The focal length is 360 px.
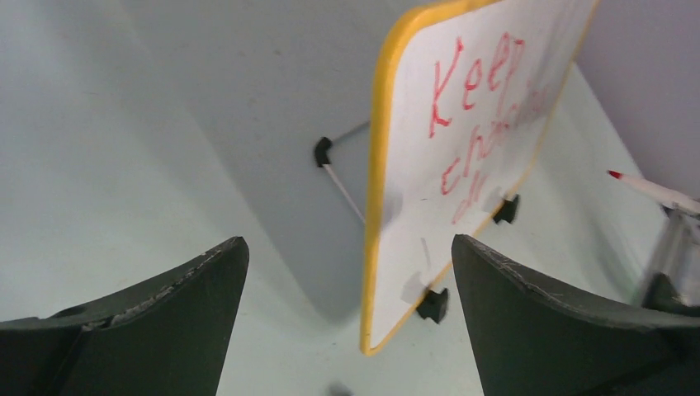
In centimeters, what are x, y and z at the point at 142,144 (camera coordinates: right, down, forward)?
(-13.5, -3.5, 22.7)

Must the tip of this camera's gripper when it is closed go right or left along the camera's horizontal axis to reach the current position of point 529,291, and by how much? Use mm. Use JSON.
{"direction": "right", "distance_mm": 45}

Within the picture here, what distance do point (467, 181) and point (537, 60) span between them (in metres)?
0.10

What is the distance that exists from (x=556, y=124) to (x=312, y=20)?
402 millimetres

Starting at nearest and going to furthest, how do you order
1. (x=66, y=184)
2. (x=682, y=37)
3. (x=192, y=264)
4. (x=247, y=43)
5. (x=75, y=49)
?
(x=192, y=264) → (x=66, y=184) → (x=75, y=49) → (x=247, y=43) → (x=682, y=37)

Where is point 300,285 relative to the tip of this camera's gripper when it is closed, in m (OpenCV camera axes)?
(-0.036, 0.042, 0.103)

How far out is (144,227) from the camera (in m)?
0.21

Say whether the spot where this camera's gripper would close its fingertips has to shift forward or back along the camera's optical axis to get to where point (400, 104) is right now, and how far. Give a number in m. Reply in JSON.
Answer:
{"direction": "back", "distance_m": 0.021}

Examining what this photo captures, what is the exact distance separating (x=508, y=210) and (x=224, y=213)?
289mm

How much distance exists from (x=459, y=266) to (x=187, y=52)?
0.25 m

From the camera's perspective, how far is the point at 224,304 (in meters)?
0.12

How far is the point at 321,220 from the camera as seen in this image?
276mm

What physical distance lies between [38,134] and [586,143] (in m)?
0.67

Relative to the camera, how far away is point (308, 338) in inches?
9.61

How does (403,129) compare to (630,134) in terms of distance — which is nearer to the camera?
(403,129)

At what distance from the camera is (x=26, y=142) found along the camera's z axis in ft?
0.64

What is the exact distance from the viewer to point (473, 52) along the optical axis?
0.516 feet

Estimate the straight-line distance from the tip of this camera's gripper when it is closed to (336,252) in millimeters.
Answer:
128

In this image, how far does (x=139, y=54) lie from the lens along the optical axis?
243 millimetres

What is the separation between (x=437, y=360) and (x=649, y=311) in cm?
25.2

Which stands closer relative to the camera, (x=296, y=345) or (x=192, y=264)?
(x=192, y=264)

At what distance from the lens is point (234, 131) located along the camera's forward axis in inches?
10.30

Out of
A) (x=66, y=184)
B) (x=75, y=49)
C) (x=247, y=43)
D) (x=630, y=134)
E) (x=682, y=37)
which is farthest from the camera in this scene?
(x=630, y=134)

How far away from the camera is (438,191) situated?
0.663 feet

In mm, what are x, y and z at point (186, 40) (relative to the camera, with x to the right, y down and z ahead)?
(-124, -119, 265)

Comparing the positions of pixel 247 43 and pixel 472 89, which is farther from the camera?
pixel 247 43

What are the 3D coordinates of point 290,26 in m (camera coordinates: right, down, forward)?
(-0.056, -0.155, 0.320)
